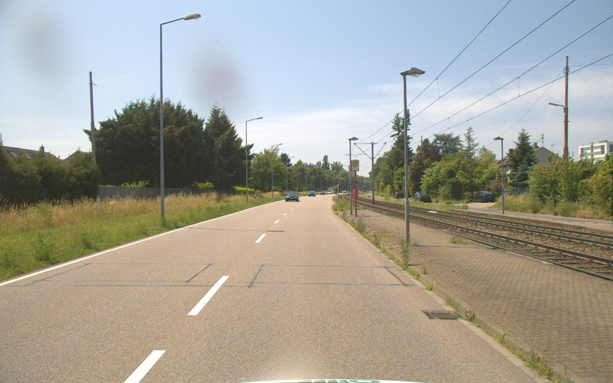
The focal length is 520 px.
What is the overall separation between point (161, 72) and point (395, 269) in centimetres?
1544

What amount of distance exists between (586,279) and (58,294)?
824 cm

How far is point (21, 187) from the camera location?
99.4 ft

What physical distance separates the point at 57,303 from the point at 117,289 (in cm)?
105

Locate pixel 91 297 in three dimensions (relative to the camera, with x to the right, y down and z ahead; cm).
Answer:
(-320, 151, 752)

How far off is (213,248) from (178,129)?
44306 millimetres

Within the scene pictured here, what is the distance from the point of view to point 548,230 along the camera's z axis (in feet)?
70.8

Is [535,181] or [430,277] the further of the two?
[535,181]

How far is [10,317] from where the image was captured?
6.32 meters

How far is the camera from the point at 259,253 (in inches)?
502

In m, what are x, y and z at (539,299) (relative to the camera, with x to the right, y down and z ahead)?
(3.13, 1.45, 7.08)

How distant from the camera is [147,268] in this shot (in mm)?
10292

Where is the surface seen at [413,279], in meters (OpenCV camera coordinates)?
(1.85, 1.57, 9.35)

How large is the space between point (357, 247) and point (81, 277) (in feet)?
25.0

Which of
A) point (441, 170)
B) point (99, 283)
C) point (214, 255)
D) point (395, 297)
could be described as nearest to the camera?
point (395, 297)

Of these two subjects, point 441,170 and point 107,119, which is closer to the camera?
point 107,119

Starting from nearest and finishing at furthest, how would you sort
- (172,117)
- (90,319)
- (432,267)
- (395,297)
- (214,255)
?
(90,319)
(395,297)
(432,267)
(214,255)
(172,117)

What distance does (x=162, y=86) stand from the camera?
22.0 metres

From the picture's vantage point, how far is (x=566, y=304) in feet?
21.8

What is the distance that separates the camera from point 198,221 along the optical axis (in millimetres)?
24982

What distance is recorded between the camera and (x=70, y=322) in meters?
6.05

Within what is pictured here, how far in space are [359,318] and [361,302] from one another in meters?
0.86

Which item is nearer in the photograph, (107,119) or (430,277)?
(430,277)
